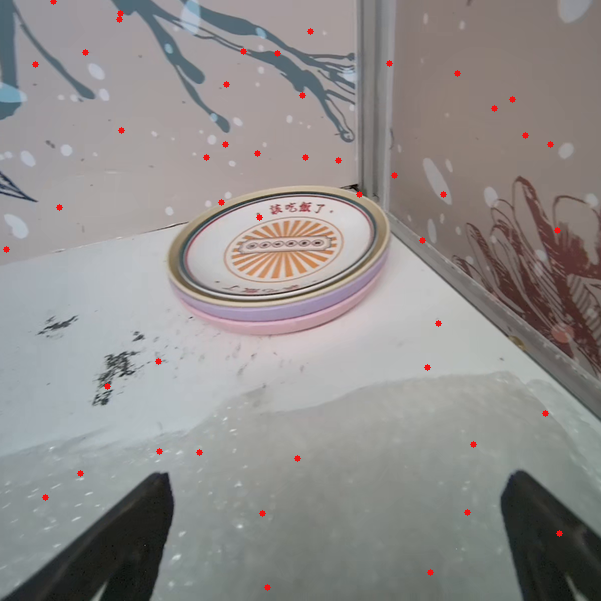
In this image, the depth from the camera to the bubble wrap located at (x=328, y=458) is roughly 19.4 cm.
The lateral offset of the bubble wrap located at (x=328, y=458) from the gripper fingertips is 0.7 cm to the left.
